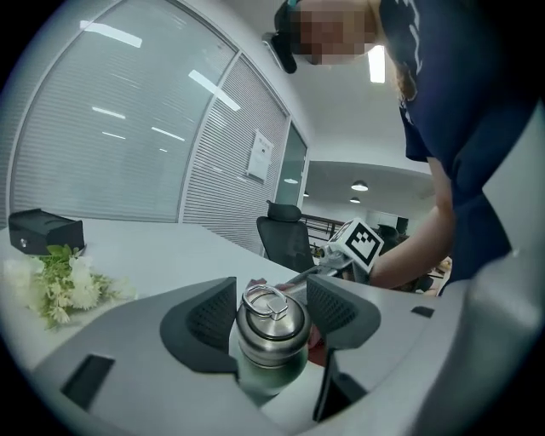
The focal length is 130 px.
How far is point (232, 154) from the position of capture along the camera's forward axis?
0.980 metres

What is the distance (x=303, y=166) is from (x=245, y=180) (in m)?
1.564

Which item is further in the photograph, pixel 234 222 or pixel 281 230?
pixel 234 222

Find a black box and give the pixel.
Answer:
[45, 232]

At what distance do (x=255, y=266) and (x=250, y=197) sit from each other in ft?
3.094

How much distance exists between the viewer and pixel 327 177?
3.680m

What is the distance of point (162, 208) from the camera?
63.4 centimetres

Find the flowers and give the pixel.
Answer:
(60, 285)

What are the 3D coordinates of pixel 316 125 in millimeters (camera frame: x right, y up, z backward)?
(999, 2010, -2414)

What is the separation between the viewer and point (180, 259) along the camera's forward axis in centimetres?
33.1

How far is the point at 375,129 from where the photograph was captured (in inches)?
74.46

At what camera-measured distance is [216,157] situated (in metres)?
0.874

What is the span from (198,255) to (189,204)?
0.541 metres

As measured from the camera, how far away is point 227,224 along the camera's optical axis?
1.096 meters

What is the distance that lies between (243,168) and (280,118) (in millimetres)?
950

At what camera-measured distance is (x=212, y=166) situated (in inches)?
34.02

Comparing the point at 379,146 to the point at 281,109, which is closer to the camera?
the point at 281,109

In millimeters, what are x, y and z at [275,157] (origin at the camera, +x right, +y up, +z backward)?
(53, 723, -1485)

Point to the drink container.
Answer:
[271, 335]

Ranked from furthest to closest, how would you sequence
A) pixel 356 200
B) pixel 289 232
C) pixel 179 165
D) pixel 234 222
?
pixel 356 200 > pixel 234 222 > pixel 289 232 > pixel 179 165
